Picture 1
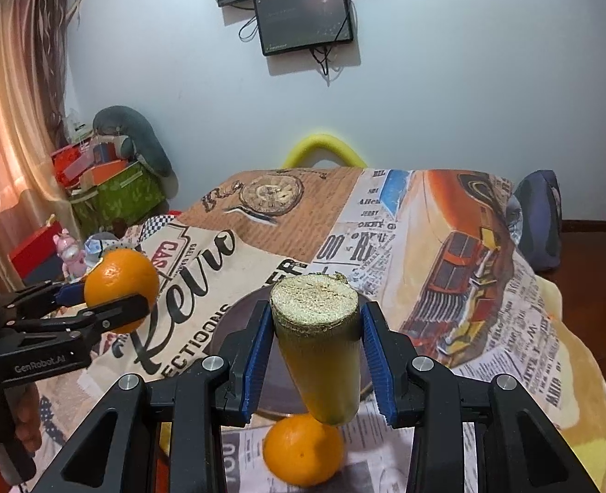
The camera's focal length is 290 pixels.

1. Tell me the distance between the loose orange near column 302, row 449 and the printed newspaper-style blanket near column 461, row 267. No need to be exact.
12 inches
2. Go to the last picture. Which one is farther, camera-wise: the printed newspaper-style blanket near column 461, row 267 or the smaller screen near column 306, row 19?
the smaller screen
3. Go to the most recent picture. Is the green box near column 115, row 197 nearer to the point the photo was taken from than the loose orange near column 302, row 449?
no
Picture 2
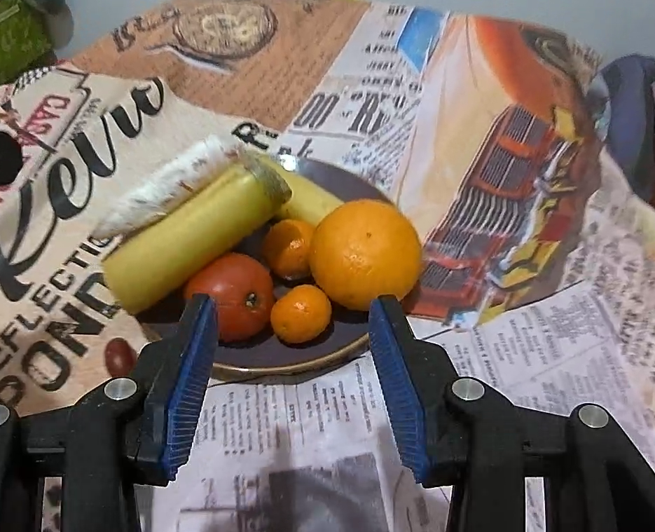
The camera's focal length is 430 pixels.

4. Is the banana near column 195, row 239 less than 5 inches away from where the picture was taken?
no
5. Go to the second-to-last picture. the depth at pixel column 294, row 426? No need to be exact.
7 inches
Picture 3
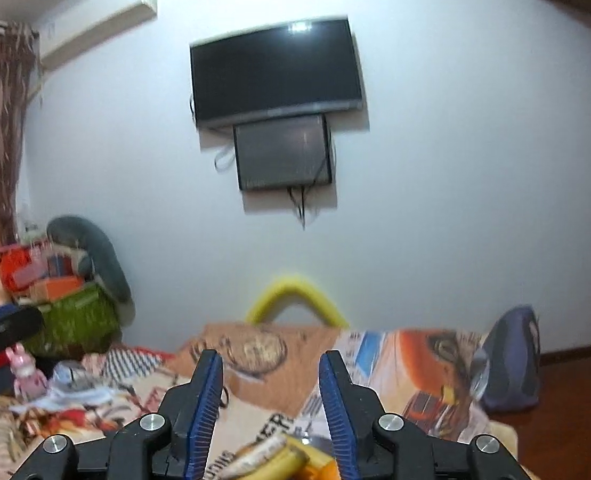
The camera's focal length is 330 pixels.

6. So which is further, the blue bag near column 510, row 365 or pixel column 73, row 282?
pixel column 73, row 282
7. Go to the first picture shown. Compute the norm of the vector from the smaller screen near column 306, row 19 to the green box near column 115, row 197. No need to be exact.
49 inches
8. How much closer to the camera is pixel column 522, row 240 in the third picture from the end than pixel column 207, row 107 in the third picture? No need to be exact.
14 inches
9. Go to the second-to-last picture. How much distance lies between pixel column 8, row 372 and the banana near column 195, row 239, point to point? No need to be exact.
6 inches
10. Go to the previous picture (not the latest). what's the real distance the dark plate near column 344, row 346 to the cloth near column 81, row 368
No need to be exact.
6 inches
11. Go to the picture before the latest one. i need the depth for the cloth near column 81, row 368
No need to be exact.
9 inches
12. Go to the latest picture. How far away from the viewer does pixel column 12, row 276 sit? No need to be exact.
47 inches
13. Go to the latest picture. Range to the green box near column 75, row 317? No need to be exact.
52 inches
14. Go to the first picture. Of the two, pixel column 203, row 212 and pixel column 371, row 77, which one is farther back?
pixel column 371, row 77
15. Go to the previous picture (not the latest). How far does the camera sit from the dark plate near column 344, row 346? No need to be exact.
9 inches
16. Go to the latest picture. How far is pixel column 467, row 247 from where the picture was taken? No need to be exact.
53 inches
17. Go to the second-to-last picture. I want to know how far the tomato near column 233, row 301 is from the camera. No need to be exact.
9 inches
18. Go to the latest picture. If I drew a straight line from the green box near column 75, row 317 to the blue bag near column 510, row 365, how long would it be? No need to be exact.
79 inches
